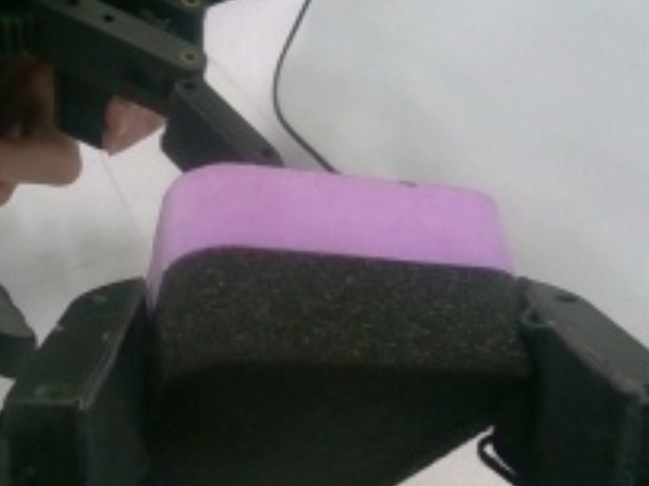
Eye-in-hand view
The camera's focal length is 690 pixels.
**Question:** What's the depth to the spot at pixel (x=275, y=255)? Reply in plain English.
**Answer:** I'd estimate 82 mm.

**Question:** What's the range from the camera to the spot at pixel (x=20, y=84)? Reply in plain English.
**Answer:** Maybe 214 mm.

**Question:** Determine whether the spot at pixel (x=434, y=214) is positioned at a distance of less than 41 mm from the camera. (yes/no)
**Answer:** no

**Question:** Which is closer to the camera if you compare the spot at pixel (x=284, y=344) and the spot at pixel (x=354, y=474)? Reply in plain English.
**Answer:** The spot at pixel (x=284, y=344) is closest.

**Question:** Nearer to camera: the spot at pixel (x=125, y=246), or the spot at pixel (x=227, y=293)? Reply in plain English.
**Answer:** The spot at pixel (x=227, y=293).

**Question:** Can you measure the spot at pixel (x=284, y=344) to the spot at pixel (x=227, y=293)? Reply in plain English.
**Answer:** It comes to 9 mm.

